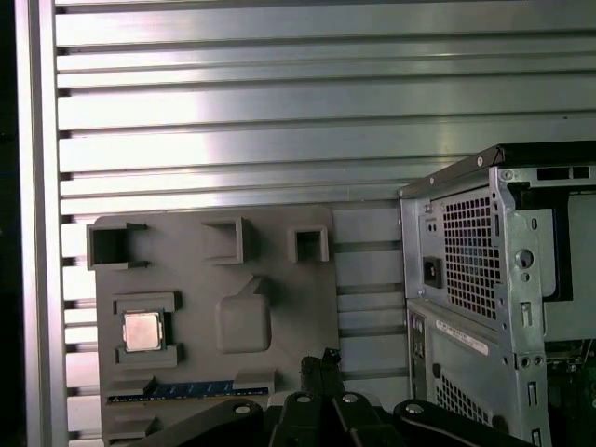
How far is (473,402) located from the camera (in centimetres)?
21.8

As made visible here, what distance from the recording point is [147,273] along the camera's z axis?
33.7cm

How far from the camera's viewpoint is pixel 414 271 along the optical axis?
337 millimetres

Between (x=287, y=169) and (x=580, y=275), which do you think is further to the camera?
(x=287, y=169)

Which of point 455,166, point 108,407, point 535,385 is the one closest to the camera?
point 535,385

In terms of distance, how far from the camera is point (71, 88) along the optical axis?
349mm

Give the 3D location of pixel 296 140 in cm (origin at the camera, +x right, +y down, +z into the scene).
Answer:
(0.0, -8.4, 34.9)

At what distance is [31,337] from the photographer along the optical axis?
0.339 meters

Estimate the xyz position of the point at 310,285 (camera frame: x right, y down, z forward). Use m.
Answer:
(0.013, 0.052, 0.340)

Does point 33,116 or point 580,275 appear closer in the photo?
point 580,275

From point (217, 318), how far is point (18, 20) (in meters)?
0.365

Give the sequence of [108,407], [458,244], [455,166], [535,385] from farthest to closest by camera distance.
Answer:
[108,407], [458,244], [455,166], [535,385]

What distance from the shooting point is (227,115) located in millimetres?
349

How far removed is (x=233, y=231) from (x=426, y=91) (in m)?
0.226

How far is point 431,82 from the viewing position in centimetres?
35.2

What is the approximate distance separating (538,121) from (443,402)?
0.277 meters

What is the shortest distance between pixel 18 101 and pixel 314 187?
293mm

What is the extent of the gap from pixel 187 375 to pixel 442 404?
0.216m

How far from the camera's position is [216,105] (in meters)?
0.349

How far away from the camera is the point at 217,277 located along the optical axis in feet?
1.106

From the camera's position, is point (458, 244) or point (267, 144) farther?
point (267, 144)

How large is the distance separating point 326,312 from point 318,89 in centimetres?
21.0

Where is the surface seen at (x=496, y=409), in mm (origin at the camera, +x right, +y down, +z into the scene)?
(105, 95, 192)
